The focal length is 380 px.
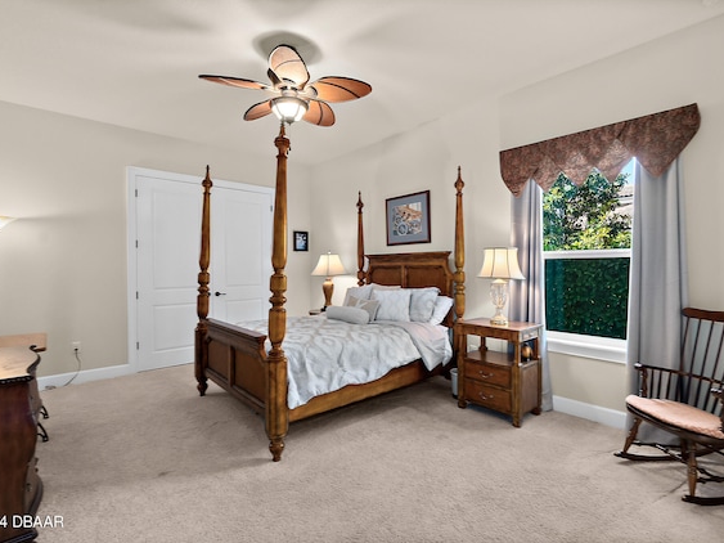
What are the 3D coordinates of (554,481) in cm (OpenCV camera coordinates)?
(111, 121, 213)

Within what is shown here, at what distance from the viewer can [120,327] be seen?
4463 millimetres

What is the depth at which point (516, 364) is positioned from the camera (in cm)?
290

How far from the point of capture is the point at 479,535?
1718 millimetres

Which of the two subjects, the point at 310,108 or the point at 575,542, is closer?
the point at 575,542

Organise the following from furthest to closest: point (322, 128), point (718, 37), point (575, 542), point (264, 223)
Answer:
point (264, 223) → point (322, 128) → point (718, 37) → point (575, 542)

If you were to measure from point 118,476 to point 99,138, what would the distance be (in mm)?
3716

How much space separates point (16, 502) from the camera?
5.53ft

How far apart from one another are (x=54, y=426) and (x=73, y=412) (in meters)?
0.29

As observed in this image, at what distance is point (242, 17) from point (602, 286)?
3354 mm

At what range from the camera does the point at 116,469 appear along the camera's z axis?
2.37 metres

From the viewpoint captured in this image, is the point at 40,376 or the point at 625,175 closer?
the point at 625,175

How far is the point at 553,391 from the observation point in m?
3.22

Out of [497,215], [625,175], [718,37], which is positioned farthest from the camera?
[497,215]

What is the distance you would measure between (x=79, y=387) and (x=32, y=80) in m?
2.94

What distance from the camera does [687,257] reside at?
2540 millimetres

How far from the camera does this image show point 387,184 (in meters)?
4.82

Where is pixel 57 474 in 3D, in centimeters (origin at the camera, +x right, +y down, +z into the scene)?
(-184, 123, 232)

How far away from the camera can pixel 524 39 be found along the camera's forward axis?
265 cm

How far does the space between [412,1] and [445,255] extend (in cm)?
234

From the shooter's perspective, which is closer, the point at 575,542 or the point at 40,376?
the point at 575,542

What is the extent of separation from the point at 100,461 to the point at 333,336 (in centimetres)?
172

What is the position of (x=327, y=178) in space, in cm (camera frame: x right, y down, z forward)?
(-53, -144, 581)
